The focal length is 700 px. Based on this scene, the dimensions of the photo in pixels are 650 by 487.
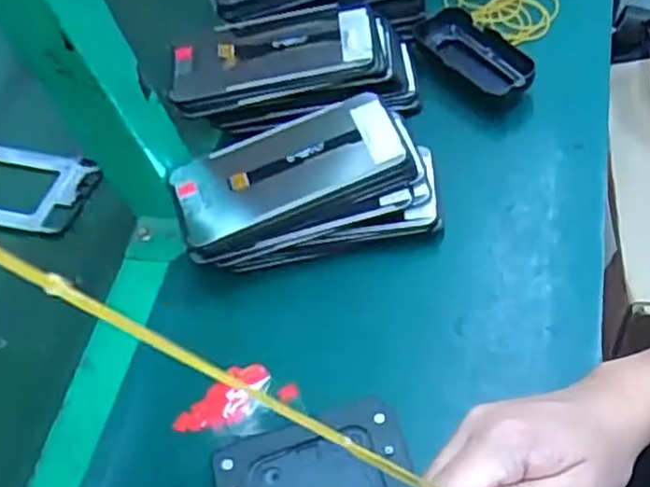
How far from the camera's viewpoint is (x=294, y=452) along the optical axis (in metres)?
0.426

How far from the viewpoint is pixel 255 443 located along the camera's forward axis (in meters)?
0.435

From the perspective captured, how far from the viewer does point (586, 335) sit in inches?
17.17

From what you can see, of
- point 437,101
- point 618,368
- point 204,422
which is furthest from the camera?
point 437,101

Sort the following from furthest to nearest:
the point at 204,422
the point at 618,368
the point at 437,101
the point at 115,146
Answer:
the point at 437,101
the point at 115,146
the point at 204,422
the point at 618,368

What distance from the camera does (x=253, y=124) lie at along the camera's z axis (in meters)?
0.597

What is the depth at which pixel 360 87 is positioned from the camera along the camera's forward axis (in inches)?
22.38

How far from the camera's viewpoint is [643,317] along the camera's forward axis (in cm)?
48.9

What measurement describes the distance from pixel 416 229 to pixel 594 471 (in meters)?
0.240

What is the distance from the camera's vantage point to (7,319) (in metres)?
0.565

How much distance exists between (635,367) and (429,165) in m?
0.227

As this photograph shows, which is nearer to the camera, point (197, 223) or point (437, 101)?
point (197, 223)

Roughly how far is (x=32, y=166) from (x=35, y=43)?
22.8 cm

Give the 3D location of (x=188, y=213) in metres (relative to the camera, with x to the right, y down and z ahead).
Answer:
(-0.087, -0.017, 0.507)

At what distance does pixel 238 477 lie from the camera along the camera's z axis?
42.4 centimetres

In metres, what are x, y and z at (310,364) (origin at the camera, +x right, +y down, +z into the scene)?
(-0.008, 0.080, 0.467)

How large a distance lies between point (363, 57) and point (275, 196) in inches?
5.54

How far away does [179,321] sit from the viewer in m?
0.494

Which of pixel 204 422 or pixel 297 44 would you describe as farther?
pixel 297 44

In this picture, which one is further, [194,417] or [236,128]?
[236,128]

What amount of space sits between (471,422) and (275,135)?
0.897 feet

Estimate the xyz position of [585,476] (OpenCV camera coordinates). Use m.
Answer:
(0.118, 0.106, 0.295)

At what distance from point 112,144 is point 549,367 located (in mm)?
323
